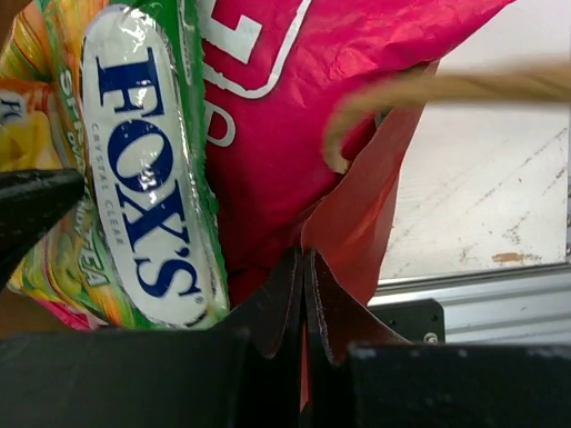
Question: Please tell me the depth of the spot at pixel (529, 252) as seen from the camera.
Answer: 41.1 centimetres

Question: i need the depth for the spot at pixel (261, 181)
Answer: 13.6 centimetres

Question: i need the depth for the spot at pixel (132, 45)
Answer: 11.9 centimetres

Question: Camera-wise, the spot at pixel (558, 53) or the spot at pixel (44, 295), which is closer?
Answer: the spot at pixel (44, 295)

